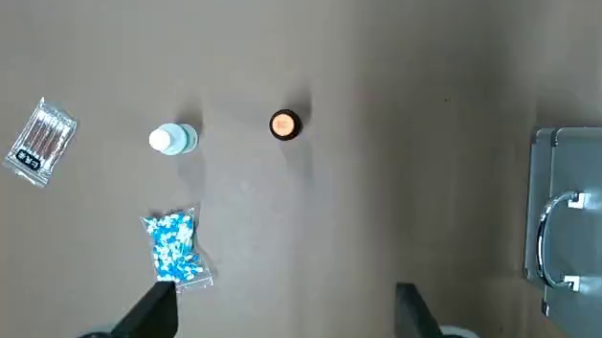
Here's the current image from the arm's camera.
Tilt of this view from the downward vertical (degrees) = 6
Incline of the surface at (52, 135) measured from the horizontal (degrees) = 0
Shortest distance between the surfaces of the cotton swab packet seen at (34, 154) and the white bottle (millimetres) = 181
